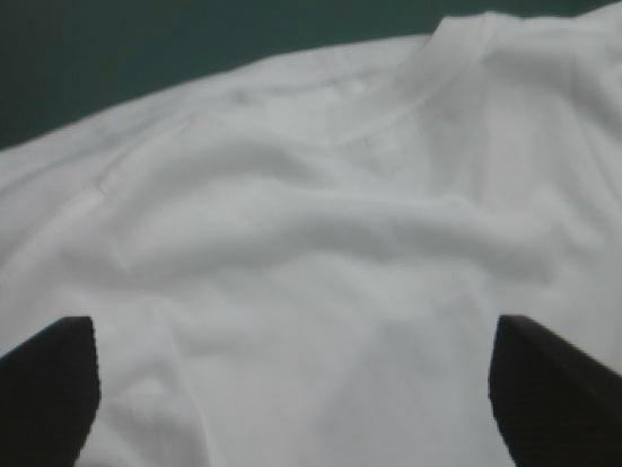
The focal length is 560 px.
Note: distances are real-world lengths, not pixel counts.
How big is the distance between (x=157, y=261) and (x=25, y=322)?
0.057m

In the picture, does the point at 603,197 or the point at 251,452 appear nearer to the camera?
the point at 251,452

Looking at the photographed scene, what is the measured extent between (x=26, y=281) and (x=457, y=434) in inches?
7.88

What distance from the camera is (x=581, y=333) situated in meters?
0.302

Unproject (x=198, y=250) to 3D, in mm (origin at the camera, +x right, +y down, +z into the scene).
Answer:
(-51, 8, 252)

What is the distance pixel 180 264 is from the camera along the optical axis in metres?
0.248

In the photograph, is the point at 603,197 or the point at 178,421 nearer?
the point at 178,421

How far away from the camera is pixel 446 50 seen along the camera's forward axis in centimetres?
32.6

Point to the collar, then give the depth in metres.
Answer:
(421,78), 0.315 metres

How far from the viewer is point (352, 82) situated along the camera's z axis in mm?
301

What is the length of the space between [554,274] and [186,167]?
0.660ft

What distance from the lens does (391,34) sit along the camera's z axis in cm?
31.7

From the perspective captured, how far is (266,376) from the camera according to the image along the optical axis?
0.247m

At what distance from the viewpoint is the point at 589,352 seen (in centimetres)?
29.8

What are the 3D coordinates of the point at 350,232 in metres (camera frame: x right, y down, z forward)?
(0.020, 0.000, 0.277)

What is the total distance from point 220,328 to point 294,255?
48 mm

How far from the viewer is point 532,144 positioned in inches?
12.81
